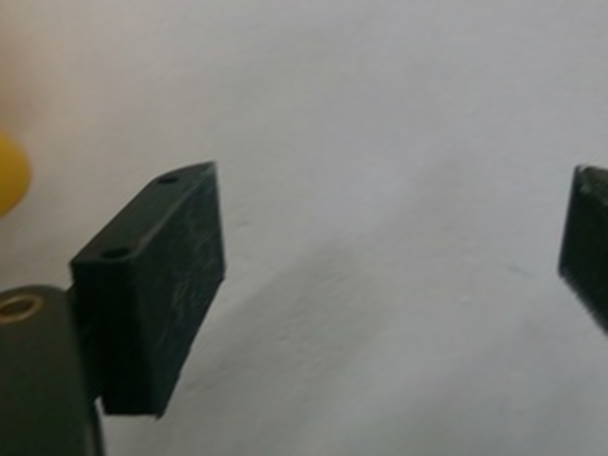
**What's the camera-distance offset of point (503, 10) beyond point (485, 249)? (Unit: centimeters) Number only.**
4

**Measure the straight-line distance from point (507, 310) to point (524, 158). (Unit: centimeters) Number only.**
5

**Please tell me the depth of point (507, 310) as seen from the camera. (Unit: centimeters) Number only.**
14

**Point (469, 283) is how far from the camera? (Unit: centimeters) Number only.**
14

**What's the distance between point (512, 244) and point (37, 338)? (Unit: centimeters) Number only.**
12

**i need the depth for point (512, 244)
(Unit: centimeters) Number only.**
14

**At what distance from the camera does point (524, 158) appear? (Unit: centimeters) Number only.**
16

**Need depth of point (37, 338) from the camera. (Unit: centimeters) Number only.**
7

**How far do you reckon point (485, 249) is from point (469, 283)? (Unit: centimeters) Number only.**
1

